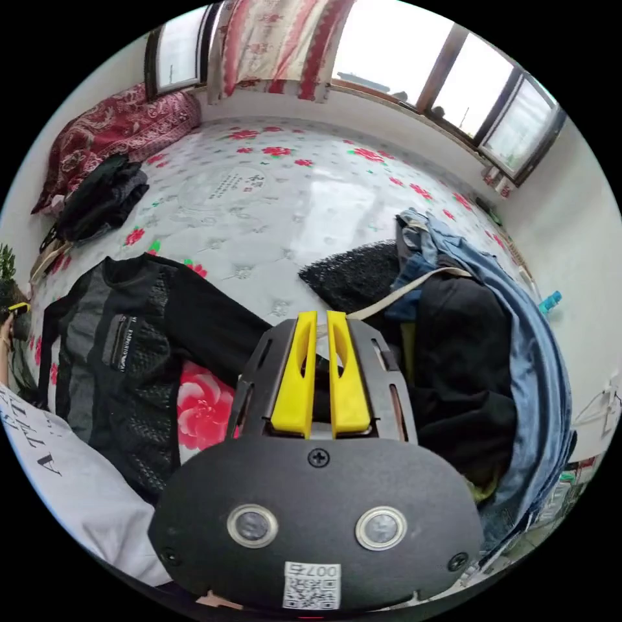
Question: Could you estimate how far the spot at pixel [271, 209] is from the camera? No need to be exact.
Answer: Approximately 19 inches.

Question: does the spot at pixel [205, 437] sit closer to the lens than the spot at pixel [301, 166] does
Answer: Yes.

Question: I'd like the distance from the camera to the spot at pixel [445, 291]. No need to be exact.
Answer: Close to 12 inches.

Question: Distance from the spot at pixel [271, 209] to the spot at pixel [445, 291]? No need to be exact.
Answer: Looks like 20 inches.

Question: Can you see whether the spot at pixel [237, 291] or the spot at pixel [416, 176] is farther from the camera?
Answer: The spot at pixel [416, 176] lies farther out.

